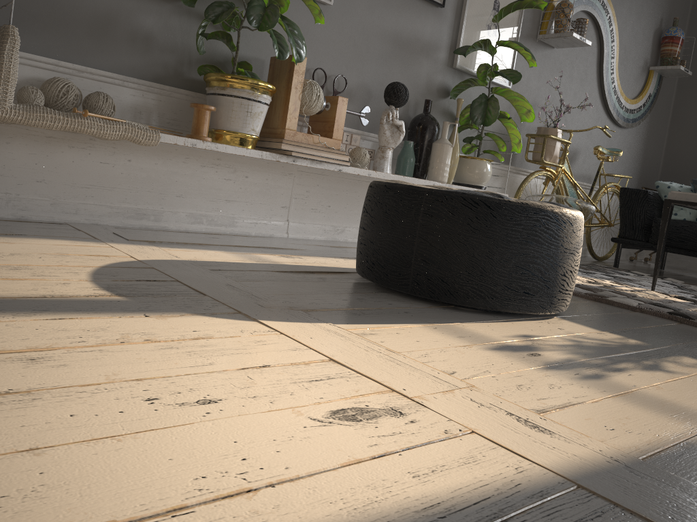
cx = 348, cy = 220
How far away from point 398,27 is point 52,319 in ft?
8.78

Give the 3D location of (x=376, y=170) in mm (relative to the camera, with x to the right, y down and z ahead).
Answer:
(145, -256, 3101)

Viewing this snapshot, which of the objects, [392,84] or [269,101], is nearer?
[269,101]

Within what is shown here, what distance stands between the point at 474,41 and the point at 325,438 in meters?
3.35

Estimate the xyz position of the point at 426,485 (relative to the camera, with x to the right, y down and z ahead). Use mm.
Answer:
(86, 292, 661)

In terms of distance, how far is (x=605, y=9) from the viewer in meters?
4.58

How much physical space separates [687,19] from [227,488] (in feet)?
20.9

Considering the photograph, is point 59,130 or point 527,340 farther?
point 59,130

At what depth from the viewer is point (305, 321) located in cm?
132

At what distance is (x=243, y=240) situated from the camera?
101 inches

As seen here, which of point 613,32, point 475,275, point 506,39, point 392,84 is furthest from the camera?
point 613,32

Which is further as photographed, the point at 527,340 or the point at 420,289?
the point at 420,289

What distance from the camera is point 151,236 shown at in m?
2.23

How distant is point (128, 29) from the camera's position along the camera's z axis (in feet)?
7.78

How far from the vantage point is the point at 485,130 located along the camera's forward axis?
3840 mm

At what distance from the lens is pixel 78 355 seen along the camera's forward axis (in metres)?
0.90

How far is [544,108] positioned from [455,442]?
11.9 feet

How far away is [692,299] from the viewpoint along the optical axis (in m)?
2.78

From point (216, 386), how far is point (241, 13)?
2.09 m

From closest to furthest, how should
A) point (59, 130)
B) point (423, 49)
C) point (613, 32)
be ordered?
point (59, 130) → point (423, 49) → point (613, 32)

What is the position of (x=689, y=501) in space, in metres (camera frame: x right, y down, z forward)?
(0.41, 0.34, 0.72)

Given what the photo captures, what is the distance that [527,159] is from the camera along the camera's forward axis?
4.05 m

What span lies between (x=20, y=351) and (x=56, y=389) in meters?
0.16
